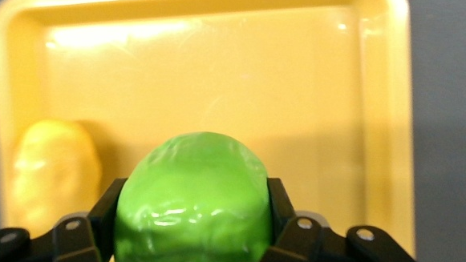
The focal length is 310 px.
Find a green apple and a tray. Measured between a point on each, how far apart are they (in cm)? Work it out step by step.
Green apple: pixel (191, 206), depth ≈ 11.3 cm
Tray: pixel (210, 52), depth ≈ 27.0 cm
Difference across the image ≈ 7.3 cm
Depth difference = 27.0 - 11.3 = 15.7 cm
Total distance = sqrt(difference across the image^2 + depth difference^2) = sqrt(7.3^2 + 15.7^2) = 17.3 cm
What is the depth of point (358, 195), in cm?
26.4
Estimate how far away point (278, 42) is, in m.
0.264
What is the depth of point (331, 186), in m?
0.266
